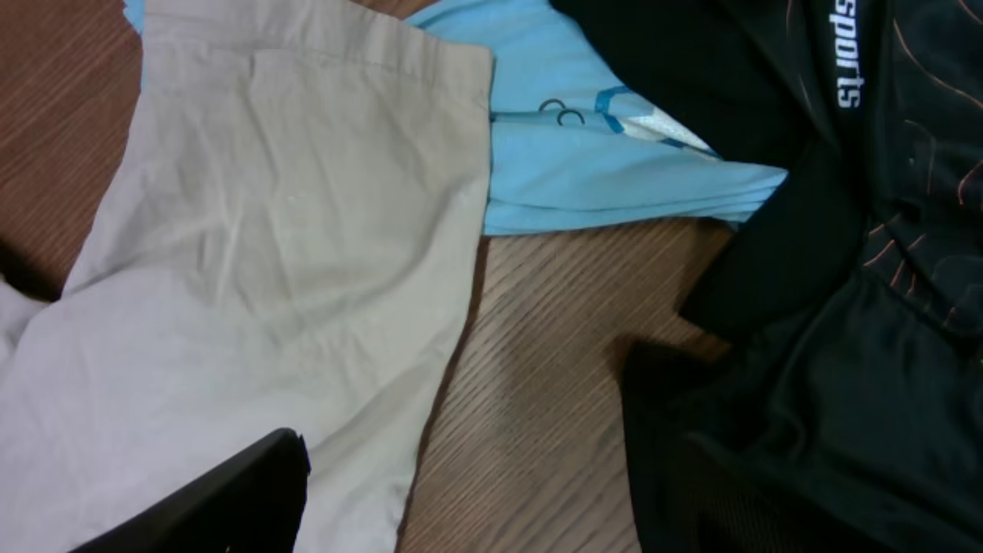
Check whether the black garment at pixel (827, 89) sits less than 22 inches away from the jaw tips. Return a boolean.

True

